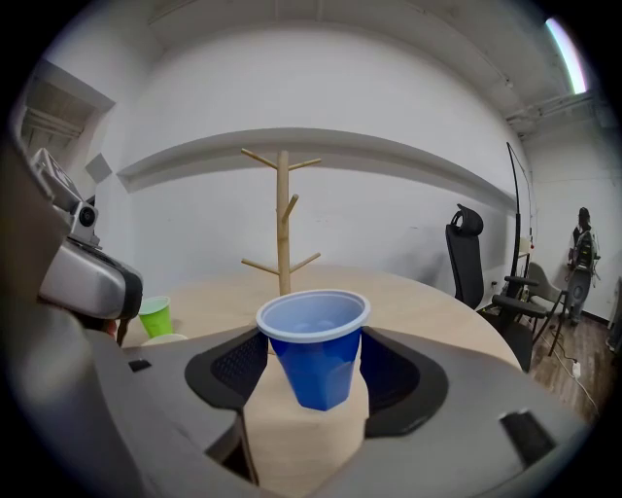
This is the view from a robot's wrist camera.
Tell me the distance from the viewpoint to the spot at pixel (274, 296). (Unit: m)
0.44
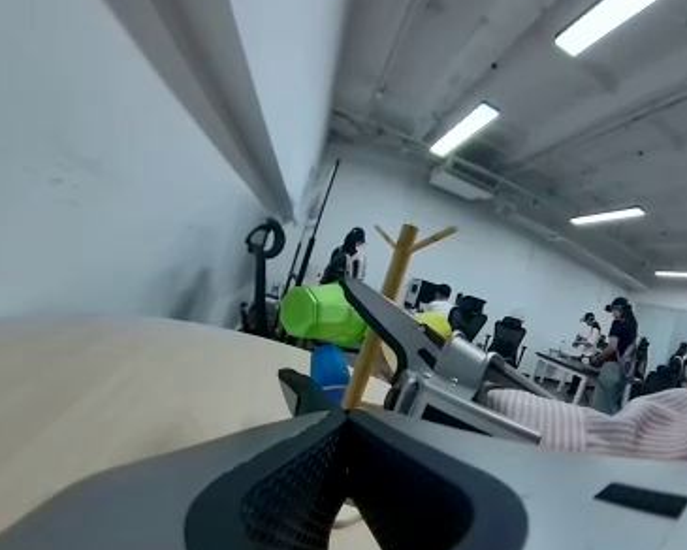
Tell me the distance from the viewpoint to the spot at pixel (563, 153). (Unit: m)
3.06
